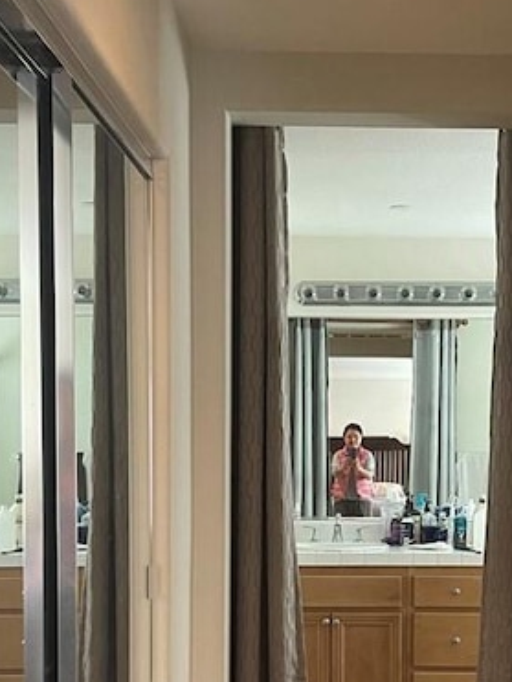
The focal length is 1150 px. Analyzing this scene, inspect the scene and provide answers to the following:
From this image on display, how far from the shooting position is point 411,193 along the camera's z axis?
5.02 meters

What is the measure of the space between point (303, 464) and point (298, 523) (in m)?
0.30

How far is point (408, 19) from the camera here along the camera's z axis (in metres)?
2.72

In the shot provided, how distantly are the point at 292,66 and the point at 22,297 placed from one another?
149 cm

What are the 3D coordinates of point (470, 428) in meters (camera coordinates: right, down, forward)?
(1.09, 0.44, 5.75)

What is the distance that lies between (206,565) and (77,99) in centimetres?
130

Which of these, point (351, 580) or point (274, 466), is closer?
point (274, 466)

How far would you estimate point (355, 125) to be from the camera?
302cm

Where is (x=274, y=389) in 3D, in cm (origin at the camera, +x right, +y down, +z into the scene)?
(5, 14, 318)

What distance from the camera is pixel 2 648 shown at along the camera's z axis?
1561 mm

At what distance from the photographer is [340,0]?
262 cm

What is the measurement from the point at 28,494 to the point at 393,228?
165 inches

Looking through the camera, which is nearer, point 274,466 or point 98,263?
point 98,263

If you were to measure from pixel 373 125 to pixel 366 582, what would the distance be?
2.40 m

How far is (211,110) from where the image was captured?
2963 mm

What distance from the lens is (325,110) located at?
297cm

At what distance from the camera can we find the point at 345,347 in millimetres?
5807

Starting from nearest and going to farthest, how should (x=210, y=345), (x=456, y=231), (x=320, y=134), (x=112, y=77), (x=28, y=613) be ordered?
1. (x=28, y=613)
2. (x=112, y=77)
3. (x=210, y=345)
4. (x=320, y=134)
5. (x=456, y=231)

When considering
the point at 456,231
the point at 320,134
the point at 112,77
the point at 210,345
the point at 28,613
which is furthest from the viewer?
the point at 456,231

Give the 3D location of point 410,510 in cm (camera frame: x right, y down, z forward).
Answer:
(78, 86, 572)

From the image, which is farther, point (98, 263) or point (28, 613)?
point (98, 263)

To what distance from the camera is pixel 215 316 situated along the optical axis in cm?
290

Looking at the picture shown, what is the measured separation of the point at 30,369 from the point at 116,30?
0.67m
